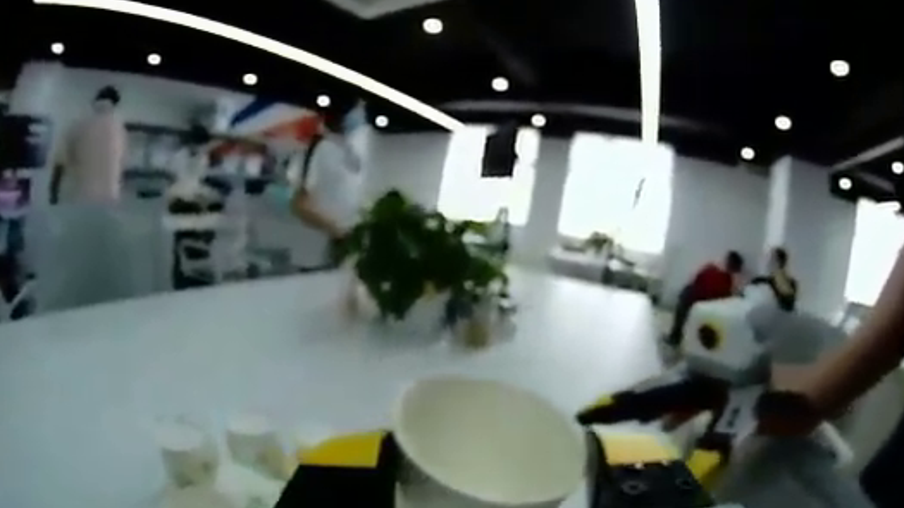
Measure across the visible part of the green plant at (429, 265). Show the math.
Real span ≈ 31.9 cm
Edges: (375, 201), (464, 307)
Span in pixels = √((464 − 375)² + (307 − 201)²) = 138 px
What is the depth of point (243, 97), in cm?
398.4
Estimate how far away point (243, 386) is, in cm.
46.6
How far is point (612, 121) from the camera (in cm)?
486.7
